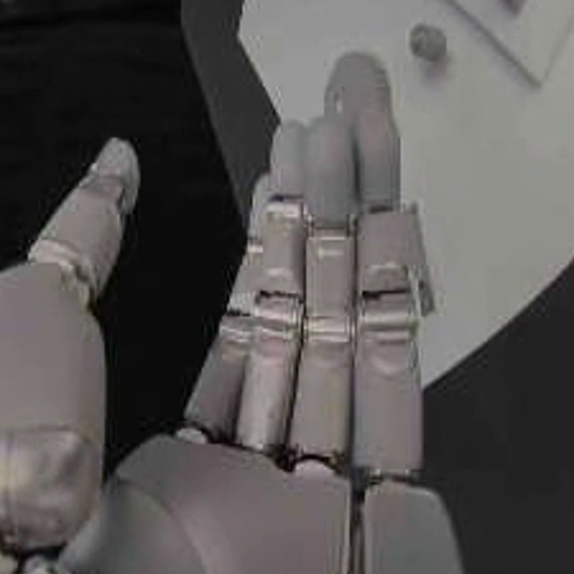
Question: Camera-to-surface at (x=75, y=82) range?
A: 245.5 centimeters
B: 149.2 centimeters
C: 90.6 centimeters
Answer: C

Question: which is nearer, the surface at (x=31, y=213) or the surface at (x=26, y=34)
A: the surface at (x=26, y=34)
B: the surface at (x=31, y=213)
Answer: B

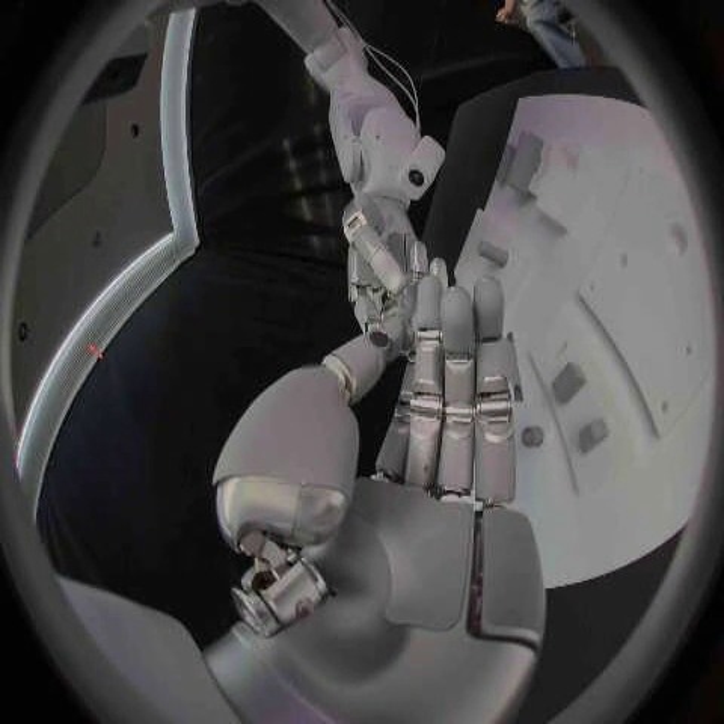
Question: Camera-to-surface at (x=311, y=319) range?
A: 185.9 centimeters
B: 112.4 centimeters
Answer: B

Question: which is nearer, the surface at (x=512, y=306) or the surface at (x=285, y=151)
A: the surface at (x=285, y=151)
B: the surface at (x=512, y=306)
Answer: B

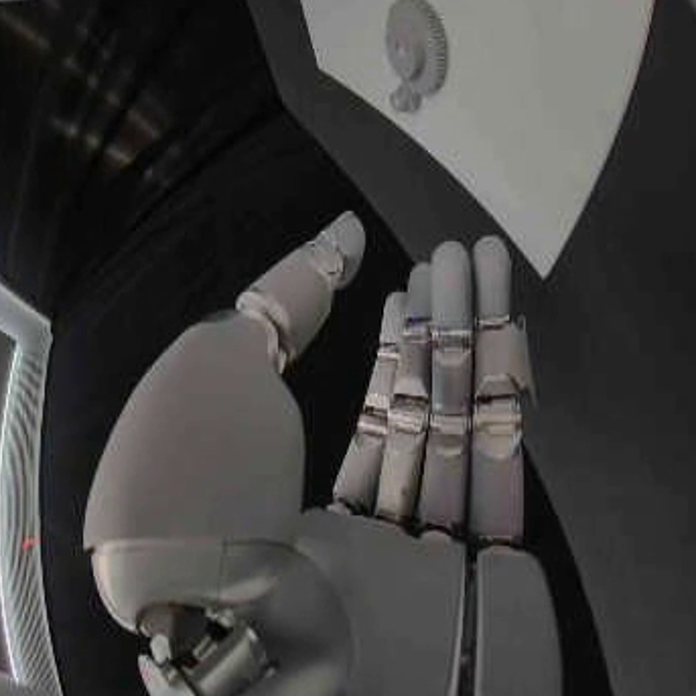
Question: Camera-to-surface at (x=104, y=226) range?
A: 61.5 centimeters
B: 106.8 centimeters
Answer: B

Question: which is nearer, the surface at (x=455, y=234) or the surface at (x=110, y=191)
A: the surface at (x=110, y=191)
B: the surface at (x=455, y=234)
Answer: B

